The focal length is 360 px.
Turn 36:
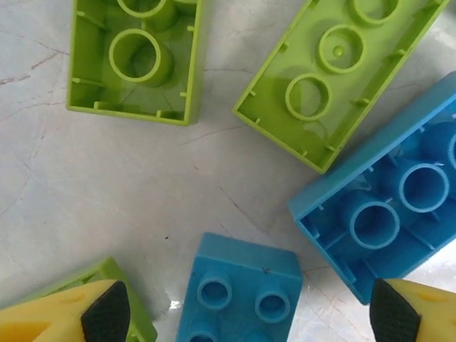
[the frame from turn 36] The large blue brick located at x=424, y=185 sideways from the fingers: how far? right 4.8 centimetres
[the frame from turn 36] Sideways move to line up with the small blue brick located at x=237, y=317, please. left 0.3 centimetres
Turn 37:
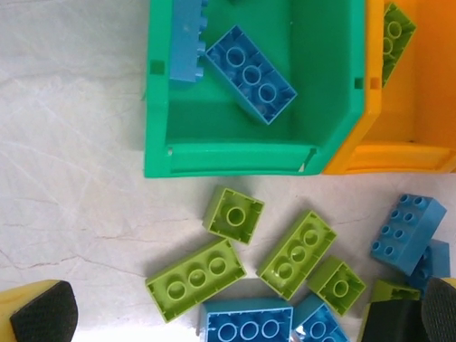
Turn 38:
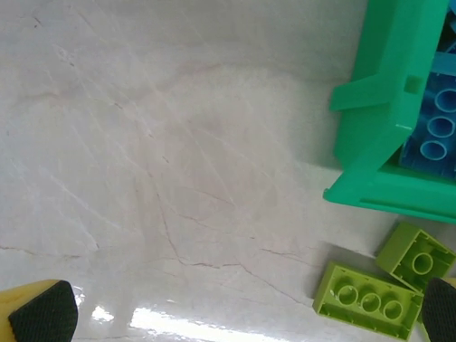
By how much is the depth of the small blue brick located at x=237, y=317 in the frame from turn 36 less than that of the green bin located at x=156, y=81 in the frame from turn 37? 7.1 centimetres
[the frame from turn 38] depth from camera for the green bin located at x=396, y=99 about 13.8 centimetres
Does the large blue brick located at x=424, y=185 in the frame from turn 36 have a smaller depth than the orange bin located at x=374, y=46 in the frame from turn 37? yes
